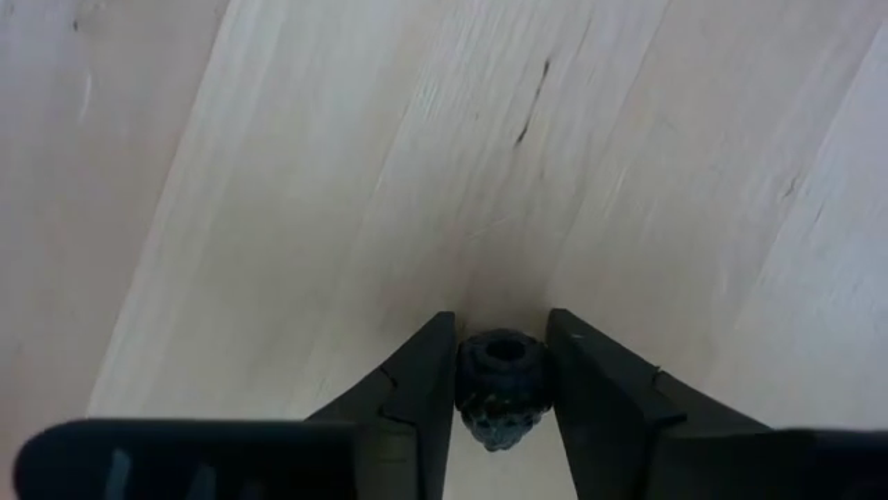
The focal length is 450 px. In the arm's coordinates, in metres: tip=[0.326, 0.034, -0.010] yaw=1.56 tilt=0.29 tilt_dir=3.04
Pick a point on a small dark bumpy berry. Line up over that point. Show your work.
Small dark bumpy berry: at (500, 385)
Where the gripper would land: (489, 333)
Gap right in the picture ≈ -0.001 m
Gap up in the picture ≈ -0.004 m
Picture right, in the arm's axes = (cos(yaw), sin(yaw)) = (cos(1.56), sin(1.56)) = (0.011, 1.000)
Picture up, in the arm's axes = (-sin(yaw), cos(yaw)) = (-1.000, 0.011)
Move = gap right × picture right + gap up × picture up = -0.001 × (0.011, 1.000) + (-0.004) × (-1.000, 0.011) = (0.004, -0.001) m
New position = tip + move = (0.326, 0.034) + (0.004, -0.001) = (0.330, 0.033) m
Length of the move = √(0.004² + (-0.001)²) = 0.004 m
Lined up before the move (within 0.02 m)? 0.004 < 0.02, so yes
